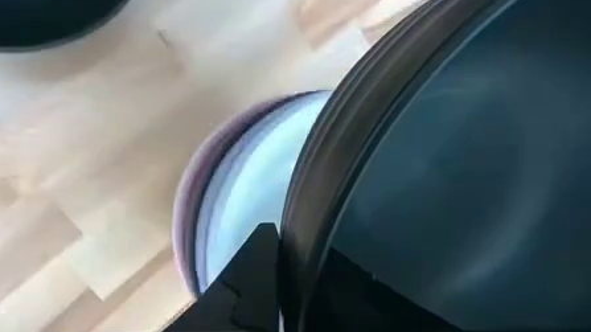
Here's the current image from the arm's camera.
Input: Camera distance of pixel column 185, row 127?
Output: 296 millimeters
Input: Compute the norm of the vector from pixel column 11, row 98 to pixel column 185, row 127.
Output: 110 millimeters
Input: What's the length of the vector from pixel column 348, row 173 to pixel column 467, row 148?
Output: 75 millimeters
